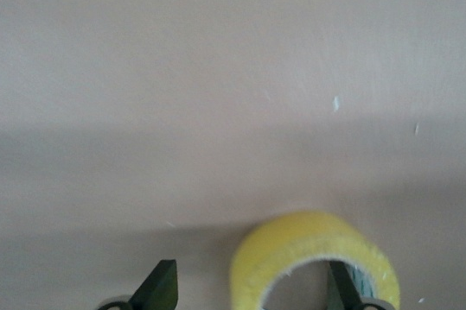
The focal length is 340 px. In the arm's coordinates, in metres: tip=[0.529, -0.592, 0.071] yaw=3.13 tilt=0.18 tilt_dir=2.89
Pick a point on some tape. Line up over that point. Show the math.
Tape: at (296, 239)
Going straight down, the gripper lands at: (239, 233)
Error right in the picture ≈ 0.032 m
Error up in the picture ≈ 0.008 m
Picture right, in the arm's axes = (cos(yaw), sin(yaw)) = (cos(3.13), sin(3.13)) = (-1.000, 0.012)
Picture up, in the arm's axes = (-sin(yaw), cos(yaw)) = (-0.012, -1.000)
Move = error right · picture right + error up · picture up = 0.032 · (-1.000, 0.012) + 0.008 · (-0.012, -1.000) = (-0.032, -0.008) m
New position = tip + move = (0.529, -0.592) + (-0.032, -0.008) = (0.497, -0.600) m
Length of the move = √((-0.032)² + (-0.008)²) = 0.033 m
Lined up before the move (within 0.02 m)? 0.033 ≥ 0.02, so no
